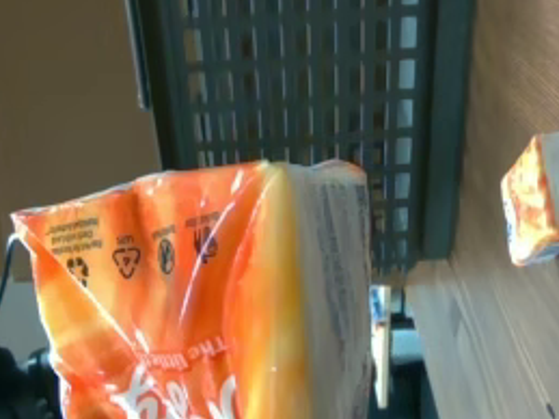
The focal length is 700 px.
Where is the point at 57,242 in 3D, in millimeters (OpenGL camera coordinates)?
(-35, -5, -112)

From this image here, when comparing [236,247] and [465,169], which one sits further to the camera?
[465,169]

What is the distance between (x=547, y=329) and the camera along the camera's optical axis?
0.416m

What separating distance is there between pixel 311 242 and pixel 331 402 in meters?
0.021

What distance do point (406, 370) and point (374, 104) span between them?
2245mm

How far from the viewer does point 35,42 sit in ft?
2.942

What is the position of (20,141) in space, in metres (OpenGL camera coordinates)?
(-0.342, 0.089, -0.939)

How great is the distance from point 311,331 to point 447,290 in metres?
0.668

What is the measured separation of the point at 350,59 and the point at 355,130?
6.5cm

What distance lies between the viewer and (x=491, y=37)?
52.5 cm

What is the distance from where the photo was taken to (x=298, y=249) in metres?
0.092

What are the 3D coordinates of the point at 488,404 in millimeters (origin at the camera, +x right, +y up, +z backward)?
(172, -160, -561)

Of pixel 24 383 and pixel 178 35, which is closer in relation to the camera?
pixel 24 383

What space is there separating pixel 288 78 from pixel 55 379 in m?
0.309

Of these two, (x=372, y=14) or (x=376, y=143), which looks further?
(x=376, y=143)

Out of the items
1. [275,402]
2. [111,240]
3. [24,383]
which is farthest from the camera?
[24,383]

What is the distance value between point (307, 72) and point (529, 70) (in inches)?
8.38

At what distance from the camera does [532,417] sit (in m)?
0.449

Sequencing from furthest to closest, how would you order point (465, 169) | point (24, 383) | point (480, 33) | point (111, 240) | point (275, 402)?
point (465, 169) > point (480, 33) > point (24, 383) > point (111, 240) > point (275, 402)

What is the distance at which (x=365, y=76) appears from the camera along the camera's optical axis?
1.995 ft

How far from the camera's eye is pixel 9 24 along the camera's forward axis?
88.9 cm

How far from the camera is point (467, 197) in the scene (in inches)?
24.66

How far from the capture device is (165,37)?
1.900 ft
